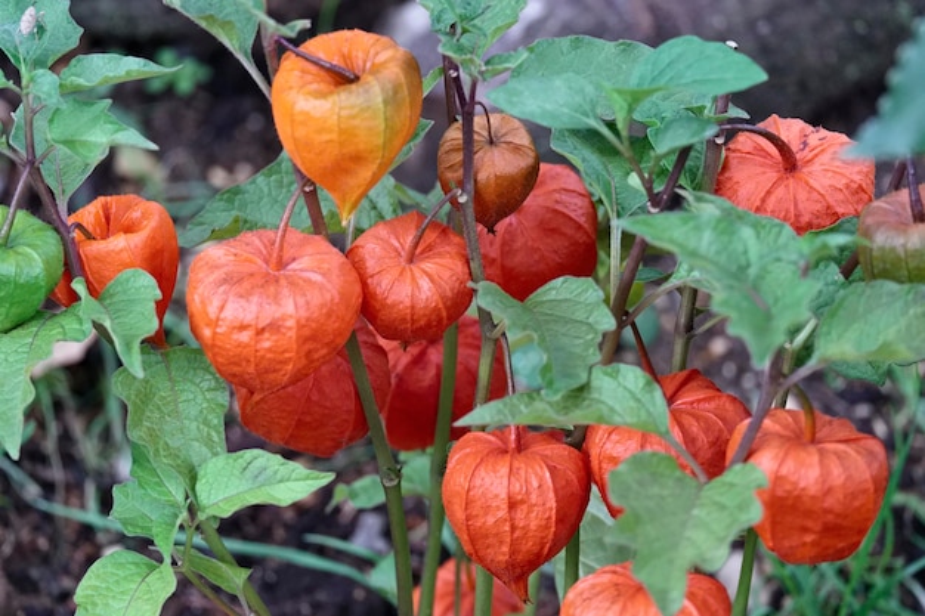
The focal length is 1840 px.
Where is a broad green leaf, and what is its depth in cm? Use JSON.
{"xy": [274, 200], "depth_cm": 69.3}
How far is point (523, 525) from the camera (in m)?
0.59
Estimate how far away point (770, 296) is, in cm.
52.3
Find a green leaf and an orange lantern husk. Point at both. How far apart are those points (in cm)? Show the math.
Green leaf: pixel (584, 404), depth: about 55.7 cm
Orange lantern husk: pixel (514, 500), depth: about 58.9 cm
Difference across the image: about 3.8 cm
Depth difference = 58.9 - 55.7 = 3.2 cm
Distance = sqrt(difference across the image^2 + depth difference^2) = sqrt(3.8^2 + 3.2^2) = 5.0 cm
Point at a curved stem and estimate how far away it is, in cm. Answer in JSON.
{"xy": [284, 229], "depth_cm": 58.3}
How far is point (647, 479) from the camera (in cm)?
53.7
